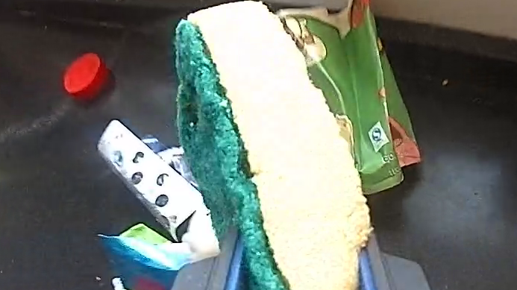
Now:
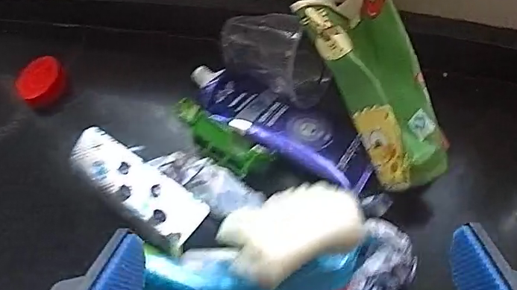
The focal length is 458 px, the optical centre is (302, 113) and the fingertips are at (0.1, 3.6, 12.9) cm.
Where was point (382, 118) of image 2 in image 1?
[343, 127]
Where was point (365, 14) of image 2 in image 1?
[352, 25]
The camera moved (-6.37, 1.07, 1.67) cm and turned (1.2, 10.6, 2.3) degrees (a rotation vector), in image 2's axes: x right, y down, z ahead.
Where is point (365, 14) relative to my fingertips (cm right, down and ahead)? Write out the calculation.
In image 1: (352, 25)
Lens distortion: small
With the camera's turn undone = (352, 25) rotated by (-1.2, -10.6, -2.3) degrees = (264, 35)
Shift in x = 264 - 365 = -101 px
Pixels from centre = 264 - 302 = -38 px
Depth = (focal length * move right - pixels from centre * move ahead) / shift = (458 * (-6.37) - (-38) * 1.67) / (-101) = (-2917.46 - (-63.46)) / (-101) = -2854 / (-101) = 28.3 cm
Right of the camera ≈ 4.0 cm
Down from the camera ≈ -6.3 cm
From the fingertips = (right, down, depth) - fingertips = (4.0, -6.3, 28.3) - (0.1, 3.6, 12.9) = (3.9, -9.9, 15.4) cm
Would closing now pinch that exact spot? no
